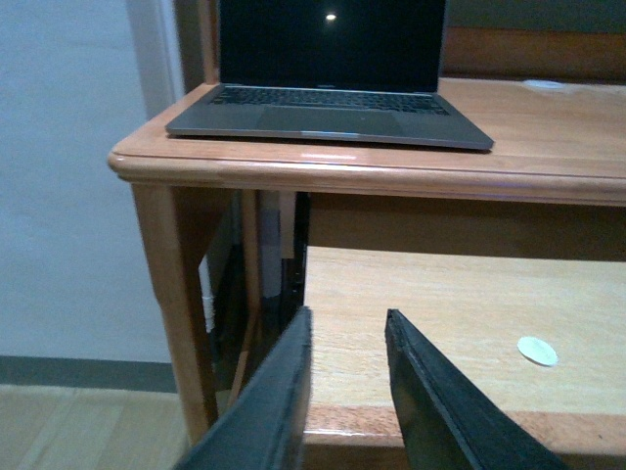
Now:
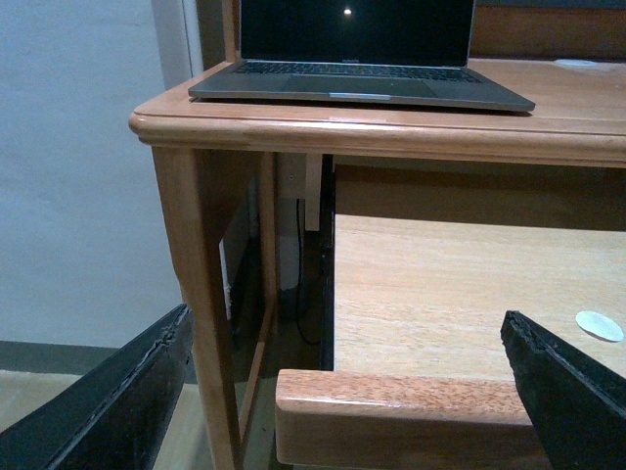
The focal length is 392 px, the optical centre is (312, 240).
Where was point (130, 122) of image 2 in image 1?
[109, 162]
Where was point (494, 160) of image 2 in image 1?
[454, 196]
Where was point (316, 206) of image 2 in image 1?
[290, 234]
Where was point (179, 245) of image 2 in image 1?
[159, 272]
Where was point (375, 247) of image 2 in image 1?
[343, 278]
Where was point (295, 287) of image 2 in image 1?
[278, 295]
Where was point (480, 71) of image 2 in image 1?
[450, 98]
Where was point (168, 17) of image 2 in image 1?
[148, 39]
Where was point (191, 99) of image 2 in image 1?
[168, 135]
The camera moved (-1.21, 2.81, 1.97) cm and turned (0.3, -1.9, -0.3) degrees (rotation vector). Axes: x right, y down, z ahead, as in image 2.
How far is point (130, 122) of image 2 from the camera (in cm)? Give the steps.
Match in image 1: (109, 162)
Lens distortion: small
Without the rotation = (109, 162) rotated by (-0.3, 1.9, 0.3) degrees = (126, 164)
Disparity in y = 164 - 122 = 42 px
Pixels from centre = 164 - 240 = -76 px
Depth = (focal length * move down - pixels from centre * move ahead) / disparity = (392 * 2.81 - (-76) * 1.97) / 42 = (1101.52 - (-149.72)) / 42 = 1251.24 / 42 = 29.8 cm
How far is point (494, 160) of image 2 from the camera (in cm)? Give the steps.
Match in image 1: (454, 196)
Lens distortion: small
Without the rotation = (454, 196) rotated by (-0.3, 1.9, 0.3) degrees = (469, 198)
Disparity in y = 198 - 160 = 38 px
Pixels from centre = 198 - 240 = -42 px
Depth = (focal length * move down - pixels from centre * move ahead) / disparity = (392 * 2.81 - (-42) * 1.97) / 38 = (1101.52 - (-82.74)) / 38 = 1184.26 / 38 = 31.2 cm
